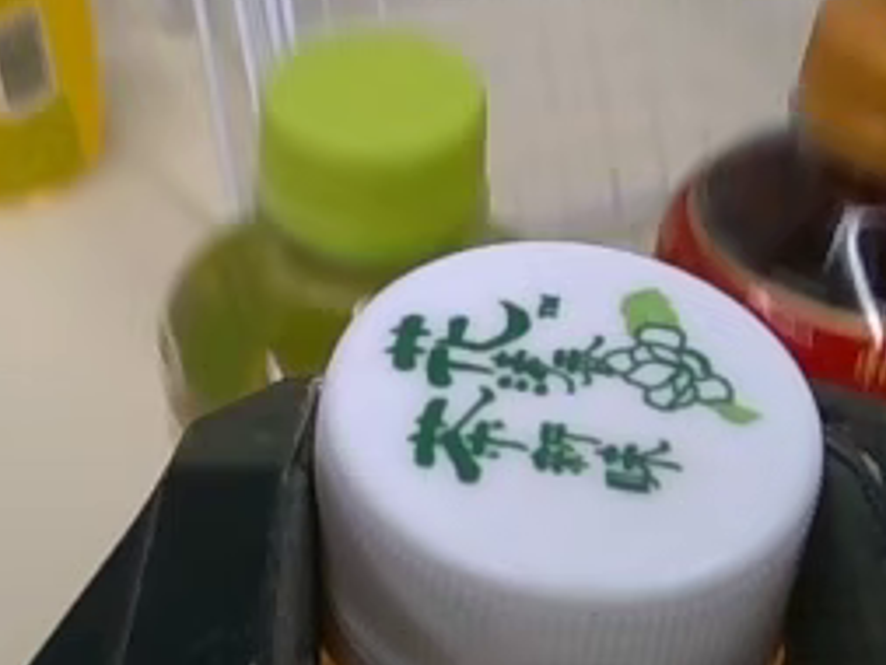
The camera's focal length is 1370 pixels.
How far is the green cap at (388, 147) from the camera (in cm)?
17.7
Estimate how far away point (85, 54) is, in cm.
40.0
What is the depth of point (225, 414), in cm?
9.0
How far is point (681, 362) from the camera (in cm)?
8.6
